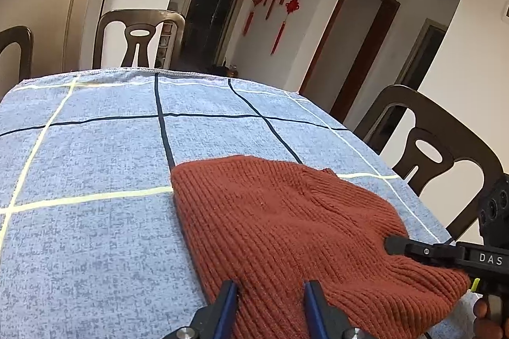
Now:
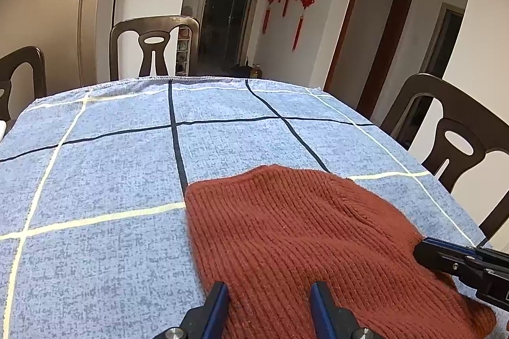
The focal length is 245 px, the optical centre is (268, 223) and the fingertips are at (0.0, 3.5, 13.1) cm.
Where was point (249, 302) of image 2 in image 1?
[237, 275]
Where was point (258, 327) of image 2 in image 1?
[247, 298]
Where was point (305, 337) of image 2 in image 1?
[291, 307]
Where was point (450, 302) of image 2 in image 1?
[415, 284]
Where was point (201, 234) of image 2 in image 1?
[190, 212]
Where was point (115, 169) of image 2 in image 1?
[104, 152]
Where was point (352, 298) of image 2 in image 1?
[327, 273]
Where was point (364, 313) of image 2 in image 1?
[339, 285]
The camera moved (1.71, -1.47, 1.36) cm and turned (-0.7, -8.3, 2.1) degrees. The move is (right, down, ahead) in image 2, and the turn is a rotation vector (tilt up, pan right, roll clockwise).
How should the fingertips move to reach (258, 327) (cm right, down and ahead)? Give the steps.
Match in image 1: (247, 298)
Lens distortion: too large to triangulate
Depth ≈ 11.4 cm
Right of the camera ≈ -0.5 cm
Down from the camera ≈ 5.2 cm
Offset = (right, down, depth) - fingertips = (-0.5, 5.2, 11.4) - (0.0, 3.5, 13.1) = (-0.5, 1.7, -1.7) cm
If I closed now, would that point be between the fingertips? maybe
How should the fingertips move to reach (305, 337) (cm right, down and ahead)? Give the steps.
Match in image 1: (291, 307)
Lens distortion: too large to triangulate
Depth ≈ 11.1 cm
Right of the camera ≈ 1.8 cm
Down from the camera ≈ 5.6 cm
Offset = (right, down, depth) - fingertips = (1.8, 5.6, 11.1) - (0.0, 3.5, 13.1) = (1.8, 2.1, -2.0) cm
If I closed now, would that point be between the fingertips? maybe
